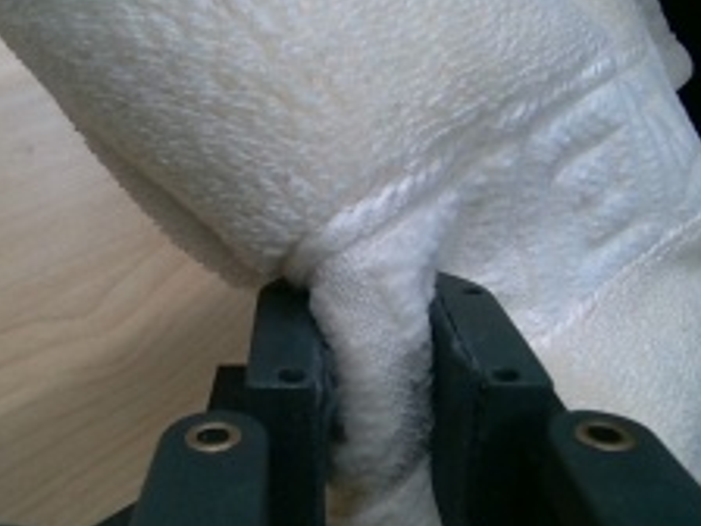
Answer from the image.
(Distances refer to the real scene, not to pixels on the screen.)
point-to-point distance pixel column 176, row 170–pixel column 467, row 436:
49 mm
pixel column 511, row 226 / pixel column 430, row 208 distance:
21 mm
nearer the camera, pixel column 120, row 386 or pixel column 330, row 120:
pixel column 330, row 120
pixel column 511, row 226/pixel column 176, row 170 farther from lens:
pixel column 511, row 226
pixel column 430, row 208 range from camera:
99 mm
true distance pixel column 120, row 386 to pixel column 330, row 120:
174 mm
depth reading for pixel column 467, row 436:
77 mm
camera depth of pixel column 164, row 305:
262 mm
